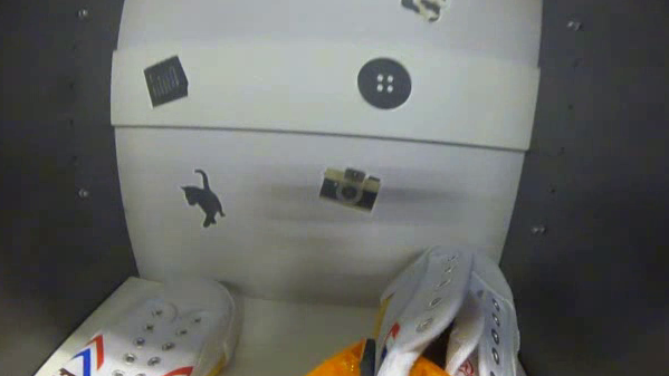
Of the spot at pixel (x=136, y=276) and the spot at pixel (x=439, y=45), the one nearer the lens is the spot at pixel (x=439, y=45).
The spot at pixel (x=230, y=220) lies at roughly 0.292 m from the camera.
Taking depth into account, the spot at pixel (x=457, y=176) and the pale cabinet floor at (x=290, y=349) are 0.193 m apart.
